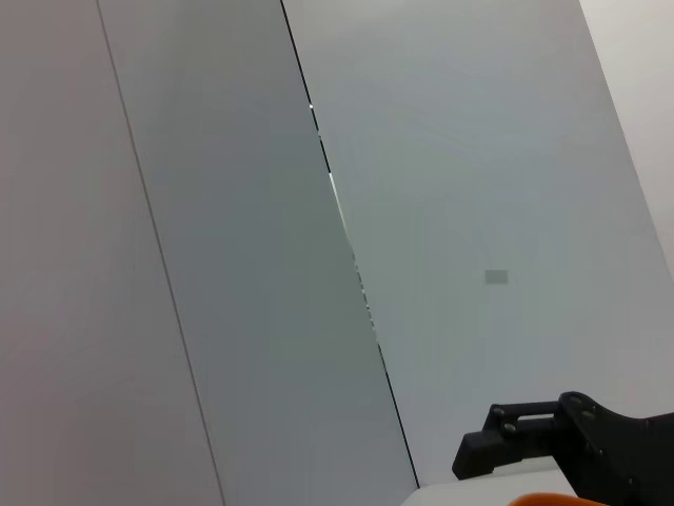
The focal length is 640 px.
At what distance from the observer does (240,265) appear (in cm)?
74.5

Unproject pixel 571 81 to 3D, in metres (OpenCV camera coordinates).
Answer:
(0.317, -0.229, 0.852)

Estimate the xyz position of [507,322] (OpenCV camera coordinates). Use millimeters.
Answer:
(246, 92, 896)

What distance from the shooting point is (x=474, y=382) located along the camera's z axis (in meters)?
0.920

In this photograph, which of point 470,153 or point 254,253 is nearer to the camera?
point 254,253

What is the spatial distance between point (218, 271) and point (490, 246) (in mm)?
402

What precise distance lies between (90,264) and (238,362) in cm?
20.3

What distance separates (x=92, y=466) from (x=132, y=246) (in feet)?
0.661

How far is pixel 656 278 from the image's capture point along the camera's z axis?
0.812 metres

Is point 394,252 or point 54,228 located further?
point 394,252

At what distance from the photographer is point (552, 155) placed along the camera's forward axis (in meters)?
0.864

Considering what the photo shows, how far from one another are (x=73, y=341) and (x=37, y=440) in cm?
8.2

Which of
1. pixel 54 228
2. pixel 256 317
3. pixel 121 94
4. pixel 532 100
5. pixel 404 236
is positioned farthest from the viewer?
pixel 404 236

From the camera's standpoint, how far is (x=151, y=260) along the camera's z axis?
24.41 inches

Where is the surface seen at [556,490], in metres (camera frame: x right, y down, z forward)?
(0.276, 0.287, 0.790)

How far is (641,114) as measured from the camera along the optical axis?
1.548 meters

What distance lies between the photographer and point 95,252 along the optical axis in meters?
0.561

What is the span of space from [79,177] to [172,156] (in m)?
0.139

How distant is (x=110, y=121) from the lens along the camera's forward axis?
628mm

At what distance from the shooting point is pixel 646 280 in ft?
2.681

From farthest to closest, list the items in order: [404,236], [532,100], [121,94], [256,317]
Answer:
[404,236] → [532,100] → [256,317] → [121,94]

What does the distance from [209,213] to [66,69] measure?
20.6 cm

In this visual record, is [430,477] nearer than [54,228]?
No
